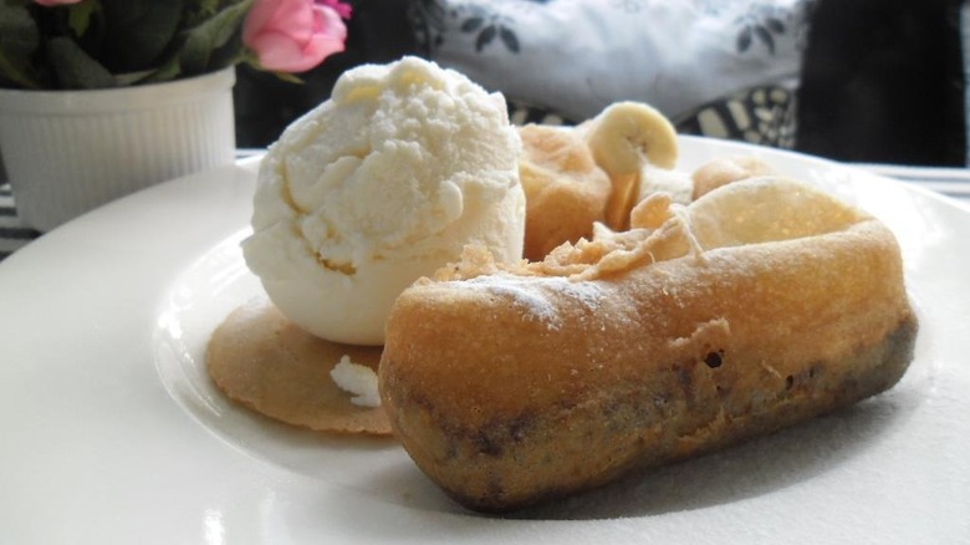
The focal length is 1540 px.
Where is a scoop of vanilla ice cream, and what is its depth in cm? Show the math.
Location: (382, 194)
Edge pixels: (270, 294), (499, 95)
Span in the image = √((499 − 270)² + (294 − 95)²) = 303 px
Physical span ≈ 6.7 cm
Depth = focal length × physical span ÷ span in the image = 1540 × 6.7 ÷ 303 = 34.1 cm
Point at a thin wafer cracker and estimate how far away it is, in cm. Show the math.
Location: (289, 372)
Edge pixels: (213, 334), (389, 426)
Span in the image = √((389 − 213)² + (426 − 334)²) = 199 px
Physical span ≈ 4.3 cm
Depth = focal length × physical span ÷ span in the image = 1540 × 4.3 ÷ 199 = 33.3 cm
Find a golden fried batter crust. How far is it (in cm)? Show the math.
Location: (644, 342)
Edge pixels: (391, 413), (902, 275)
Span in the image = √((902 − 391)² + (413 − 275)²) = 529 px
Physical span ≈ 9.9 cm
Depth = focal length × physical span ÷ span in the image = 1540 × 9.9 ÷ 529 = 28.8 cm
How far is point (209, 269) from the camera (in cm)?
37.7
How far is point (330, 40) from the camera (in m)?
0.44
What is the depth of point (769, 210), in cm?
31.9
